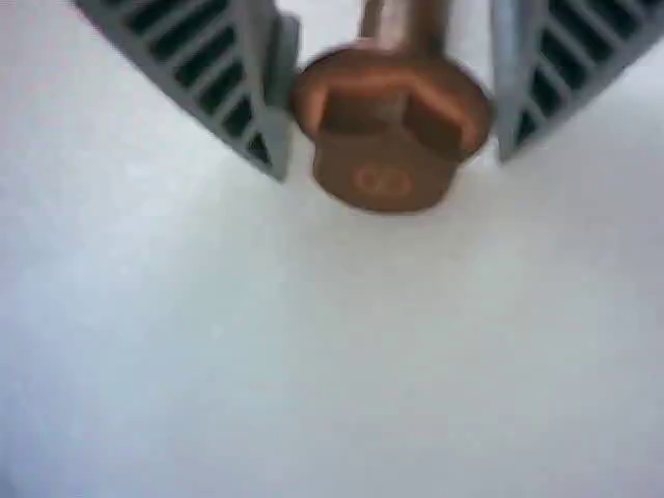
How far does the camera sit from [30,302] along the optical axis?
0.385 feet

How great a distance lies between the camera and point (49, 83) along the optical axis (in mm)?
94

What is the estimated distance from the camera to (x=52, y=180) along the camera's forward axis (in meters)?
0.103

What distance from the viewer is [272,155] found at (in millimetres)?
88

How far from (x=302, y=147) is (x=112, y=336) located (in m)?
0.070

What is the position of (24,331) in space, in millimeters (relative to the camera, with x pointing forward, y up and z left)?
(121, -23, 76)

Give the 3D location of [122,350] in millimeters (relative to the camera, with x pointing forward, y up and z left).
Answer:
(123, -28, 51)

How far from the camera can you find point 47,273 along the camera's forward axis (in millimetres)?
114

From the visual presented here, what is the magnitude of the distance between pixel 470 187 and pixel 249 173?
48 mm

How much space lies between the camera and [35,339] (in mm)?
122

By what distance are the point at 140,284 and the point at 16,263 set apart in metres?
0.029

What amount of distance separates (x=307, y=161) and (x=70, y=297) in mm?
68

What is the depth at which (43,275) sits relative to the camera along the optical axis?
114 millimetres

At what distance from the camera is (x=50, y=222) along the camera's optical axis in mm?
108
